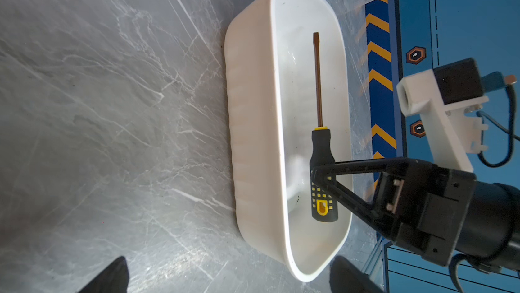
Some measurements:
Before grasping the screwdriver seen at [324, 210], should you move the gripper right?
yes
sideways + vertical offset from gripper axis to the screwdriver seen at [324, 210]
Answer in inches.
right: 3.9 inches, then down: 2.6 inches
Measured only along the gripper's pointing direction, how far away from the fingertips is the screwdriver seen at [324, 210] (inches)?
4.3 inches
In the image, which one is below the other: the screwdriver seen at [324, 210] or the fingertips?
the fingertips
